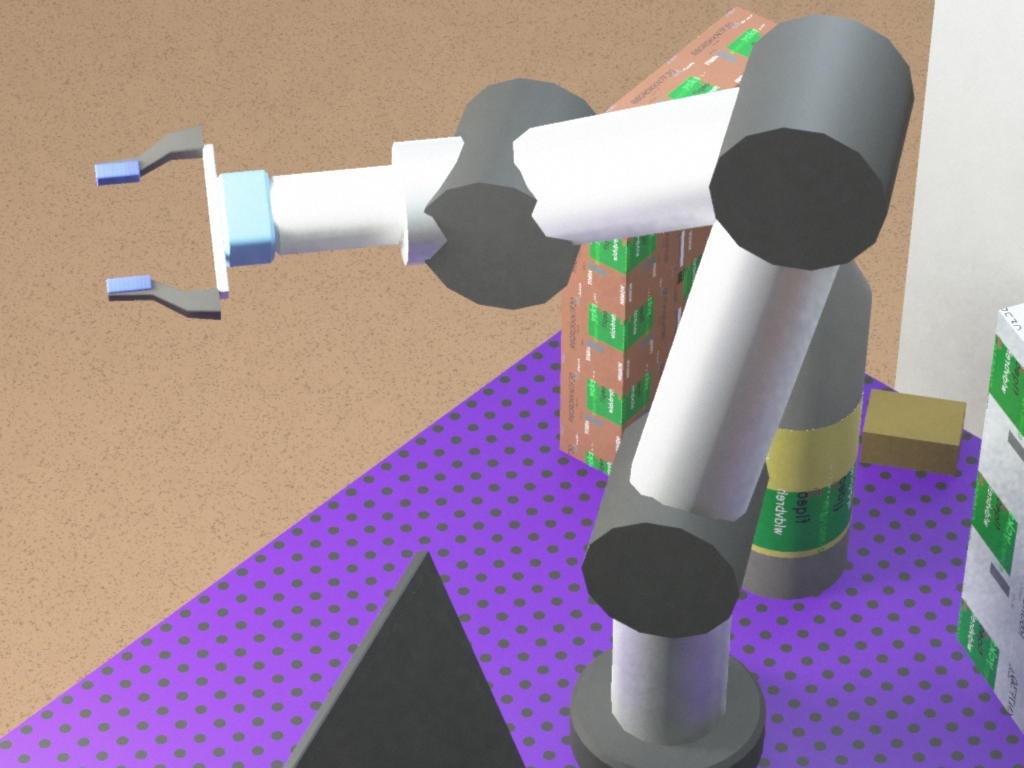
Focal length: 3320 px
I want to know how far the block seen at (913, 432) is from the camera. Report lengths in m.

2.30 meters

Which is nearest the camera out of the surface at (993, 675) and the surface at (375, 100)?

The surface at (993, 675)

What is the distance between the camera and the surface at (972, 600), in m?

2.16 meters

